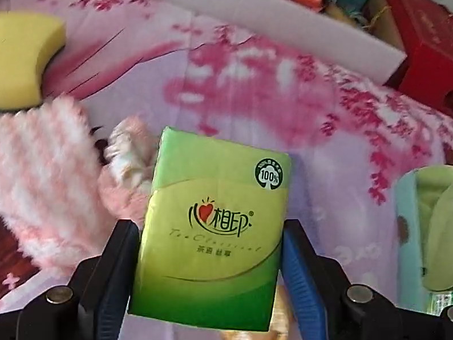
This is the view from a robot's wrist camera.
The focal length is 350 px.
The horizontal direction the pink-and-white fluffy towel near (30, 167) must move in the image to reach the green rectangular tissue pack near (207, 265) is right.
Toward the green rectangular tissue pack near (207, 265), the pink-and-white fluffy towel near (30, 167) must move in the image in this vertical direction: down.
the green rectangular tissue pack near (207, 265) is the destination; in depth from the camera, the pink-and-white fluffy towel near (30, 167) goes closer
